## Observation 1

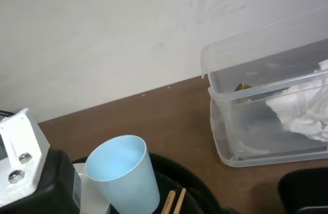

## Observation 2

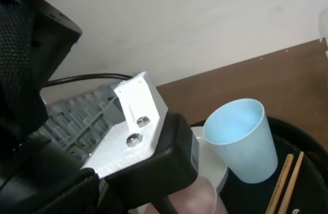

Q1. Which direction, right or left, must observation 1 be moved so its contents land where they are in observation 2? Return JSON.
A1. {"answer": "right"}

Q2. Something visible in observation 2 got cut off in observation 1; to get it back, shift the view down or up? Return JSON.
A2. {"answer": "down"}

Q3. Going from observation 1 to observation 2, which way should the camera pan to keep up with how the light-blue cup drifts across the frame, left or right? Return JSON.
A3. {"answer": "right"}

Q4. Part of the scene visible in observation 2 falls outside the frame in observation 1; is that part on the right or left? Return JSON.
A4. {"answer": "left"}

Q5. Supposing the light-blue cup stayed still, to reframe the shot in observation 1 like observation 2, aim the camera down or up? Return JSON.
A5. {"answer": "down"}

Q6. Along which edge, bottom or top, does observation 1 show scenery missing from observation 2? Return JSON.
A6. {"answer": "top"}

